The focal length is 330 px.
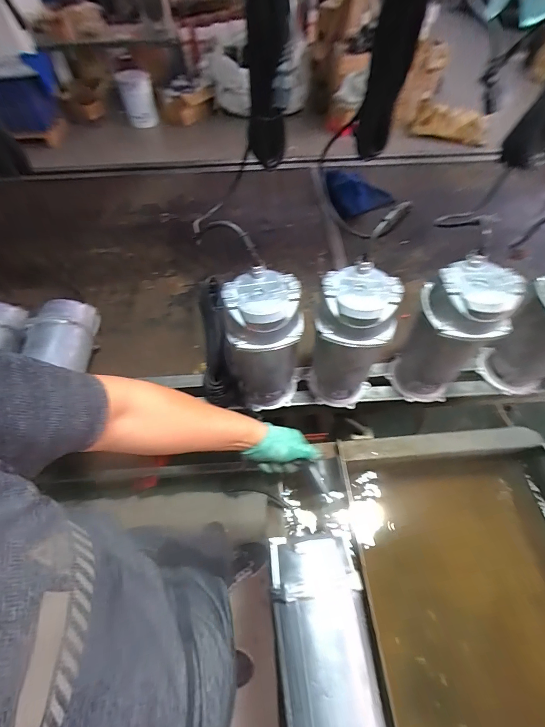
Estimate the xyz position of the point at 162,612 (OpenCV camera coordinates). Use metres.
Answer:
(-0.109, 0.245, 0.325)

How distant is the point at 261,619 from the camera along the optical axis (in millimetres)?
1169

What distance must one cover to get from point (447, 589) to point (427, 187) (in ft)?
4.436

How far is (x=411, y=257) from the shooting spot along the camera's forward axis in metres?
1.002

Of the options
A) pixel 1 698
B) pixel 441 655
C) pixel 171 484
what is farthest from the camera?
pixel 171 484

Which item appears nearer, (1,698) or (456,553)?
(1,698)

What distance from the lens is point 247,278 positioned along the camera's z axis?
0.534m

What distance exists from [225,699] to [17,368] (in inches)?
16.80

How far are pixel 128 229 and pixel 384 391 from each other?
39.68 inches

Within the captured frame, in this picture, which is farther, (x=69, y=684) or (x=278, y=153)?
(x=278, y=153)

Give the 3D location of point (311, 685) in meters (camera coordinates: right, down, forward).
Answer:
(0.048, 0.397, 0.407)

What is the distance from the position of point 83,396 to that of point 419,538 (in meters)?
0.756

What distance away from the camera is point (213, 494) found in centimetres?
145.2

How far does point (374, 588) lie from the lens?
72.9cm

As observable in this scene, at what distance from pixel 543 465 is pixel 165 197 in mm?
1459

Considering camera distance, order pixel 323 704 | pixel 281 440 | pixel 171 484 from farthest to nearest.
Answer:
1. pixel 171 484
2. pixel 281 440
3. pixel 323 704

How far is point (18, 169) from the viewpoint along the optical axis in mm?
636

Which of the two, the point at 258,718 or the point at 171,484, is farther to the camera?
the point at 171,484

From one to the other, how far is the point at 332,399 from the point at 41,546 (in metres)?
0.592

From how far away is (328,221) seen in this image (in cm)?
109.8

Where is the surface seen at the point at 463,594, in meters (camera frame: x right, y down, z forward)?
(0.391, 0.472, 0.676)

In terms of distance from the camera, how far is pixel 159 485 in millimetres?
1458

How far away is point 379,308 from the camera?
0.504m
